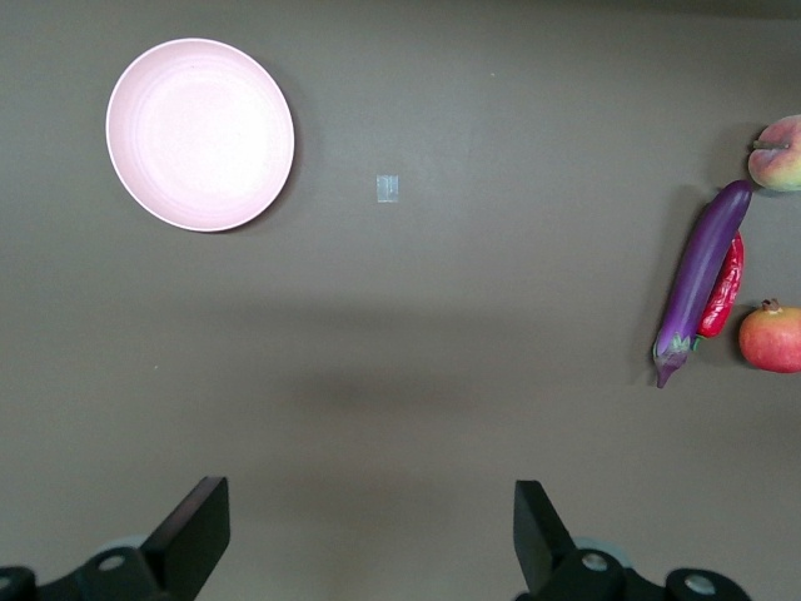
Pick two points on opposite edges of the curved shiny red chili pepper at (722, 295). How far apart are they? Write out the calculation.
Real size ≈ 11.8 cm
Edge pixels: (707, 337), (743, 242)
Size in pixels = √((743 − 707)² + (337 − 242)²) = 102 px
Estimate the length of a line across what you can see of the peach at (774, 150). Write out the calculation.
Real size ≈ 7.2 cm
Edge pixels: (774, 123), (774, 189)
Size in pixels = 189 − 123 = 66 px
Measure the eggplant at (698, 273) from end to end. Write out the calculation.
Real size ≈ 24.1 cm
Edge pixels: (657, 378), (735, 180)
Size in pixels = √((735 − 657)² + (378 − 180)²) = 213 px
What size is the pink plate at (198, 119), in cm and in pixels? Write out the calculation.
Real size ≈ 19.8 cm
Edge pixels: (200, 39), (200, 231)
Size in pixels = 231 − 39 = 192 px
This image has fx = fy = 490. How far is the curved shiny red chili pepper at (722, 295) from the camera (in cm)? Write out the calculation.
Depth = focal length × real size ÷ size in pixels = 490 × 11.8 ÷ 102 = 56.7 cm
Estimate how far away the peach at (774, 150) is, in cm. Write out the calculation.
Depth = focal length × real size ÷ size in pixels = 490 × 7.2 ÷ 66 = 53.5 cm
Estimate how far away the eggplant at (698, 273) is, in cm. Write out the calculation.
Depth = focal length × real size ÷ size in pixels = 490 × 24.1 ÷ 213 = 55.4 cm
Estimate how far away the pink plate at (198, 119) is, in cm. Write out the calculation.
Depth = focal length × real size ÷ size in pixels = 490 × 19.8 ÷ 192 = 50.5 cm
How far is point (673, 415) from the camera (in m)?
0.617
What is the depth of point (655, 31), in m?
0.535
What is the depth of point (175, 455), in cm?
60.4
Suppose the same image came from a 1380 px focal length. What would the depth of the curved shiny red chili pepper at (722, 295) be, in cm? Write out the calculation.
Depth = focal length × real size ÷ size in pixels = 1380 × 11.8 ÷ 102 = 159.6 cm
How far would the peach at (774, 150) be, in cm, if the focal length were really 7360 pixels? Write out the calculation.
Depth = focal length × real size ÷ size in pixels = 7360 × 7.2 ÷ 66 = 802.9 cm
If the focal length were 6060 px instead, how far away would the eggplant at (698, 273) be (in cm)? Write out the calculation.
Depth = focal length × real size ÷ size in pixels = 6060 × 24.1 ÷ 213 = 685.7 cm
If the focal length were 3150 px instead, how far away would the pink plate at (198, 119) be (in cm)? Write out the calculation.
Depth = focal length × real size ÷ size in pixels = 3150 × 19.8 ÷ 192 = 324.8 cm
